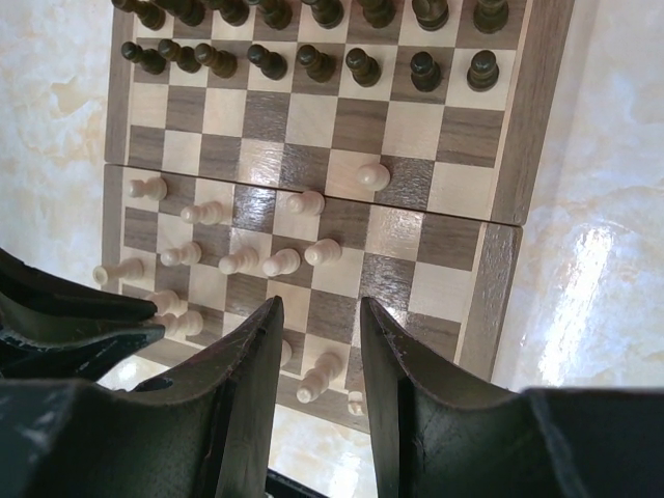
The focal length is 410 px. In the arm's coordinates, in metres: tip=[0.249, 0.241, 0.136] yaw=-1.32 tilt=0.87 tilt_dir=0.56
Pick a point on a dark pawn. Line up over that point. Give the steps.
Dark pawn: pixel (273, 64)
Spot straight below the gripper: (380, 277)
Gap right in the image ≈ -0.059 m
Gap up in the image ≈ 0.124 m
Image right, in the arm's axes = (cos(yaw), sin(yaw)) = (cos(-1.32), sin(-1.32)) = (0.248, -0.969)
Image up, in the arm's axes = (-sin(yaw), cos(yaw)) = (0.969, 0.248)
Move = gap right × image right + gap up × image up = -0.059 × (0.248, -0.969) + 0.124 × (0.969, 0.248) = (0.106, 0.088) m
Goal = tip + move = (0.249, 0.241) + (0.106, 0.088) = (0.355, 0.329) m
Distance to move = √(0.106² + 0.088²) = 0.138 m
Already lined up (within 0.02 m)? 0.138 ≥ 0.02, so no
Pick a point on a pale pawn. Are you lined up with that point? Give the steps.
Pale pawn: pixel (130, 270)
Spot straight below the gripper: (380, 277)
Gap right in the image ≈ -0.182 m
Gap up in the image ≈ -0.002 m
Image right, in the arm's axes = (cos(yaw), sin(yaw)) = (cos(-1.32), sin(-1.32)) = (0.248, -0.969)
Image up, in the arm's axes = (-sin(yaw), cos(yaw)) = (0.969, 0.248)
Move = gap right × image right + gap up × image up = -0.182 × (0.248, -0.969) + (-0.002) × (0.969, 0.248) = (-0.047, 0.176) m
Goal = tip + move = (0.249, 0.241) + (-0.047, 0.176) = (0.202, 0.417) m
Distance to move = √((-0.047)² + 0.176²) = 0.182 m
Lined up (within 0.02 m)? 0.182 ≥ 0.02, so no
